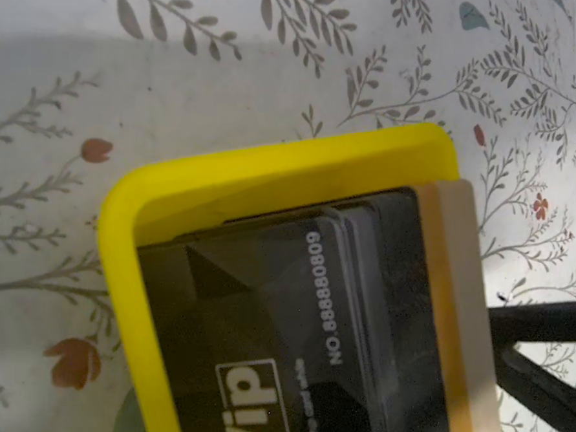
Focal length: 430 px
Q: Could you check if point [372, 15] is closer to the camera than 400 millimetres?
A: yep
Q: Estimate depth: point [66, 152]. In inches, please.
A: 4 inches
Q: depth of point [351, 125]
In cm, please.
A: 15 centimetres
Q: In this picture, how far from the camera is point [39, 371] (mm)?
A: 96 millimetres
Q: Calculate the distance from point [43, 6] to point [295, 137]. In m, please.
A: 0.07 metres
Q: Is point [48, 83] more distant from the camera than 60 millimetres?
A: yep
